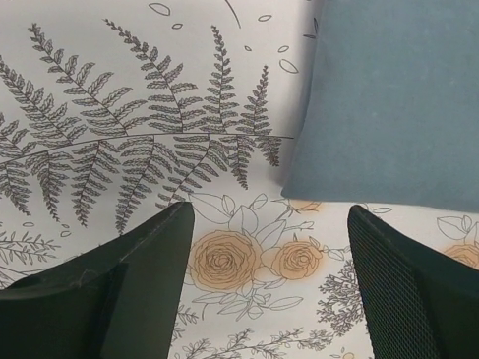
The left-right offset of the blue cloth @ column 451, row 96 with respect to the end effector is 3 in right.
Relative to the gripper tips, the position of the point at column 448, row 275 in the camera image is lower.
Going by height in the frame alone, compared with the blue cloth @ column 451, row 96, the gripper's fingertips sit lower.
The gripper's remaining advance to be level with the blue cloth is 2 in.
